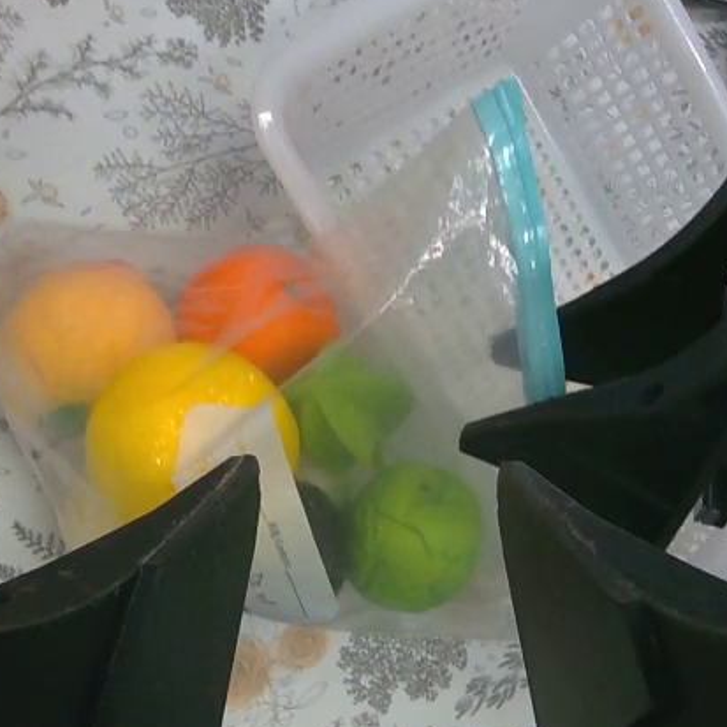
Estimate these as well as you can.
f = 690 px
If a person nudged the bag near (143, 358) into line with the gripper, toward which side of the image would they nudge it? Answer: right
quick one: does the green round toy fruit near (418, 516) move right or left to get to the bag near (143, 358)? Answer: left
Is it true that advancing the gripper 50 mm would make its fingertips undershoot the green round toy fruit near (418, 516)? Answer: yes
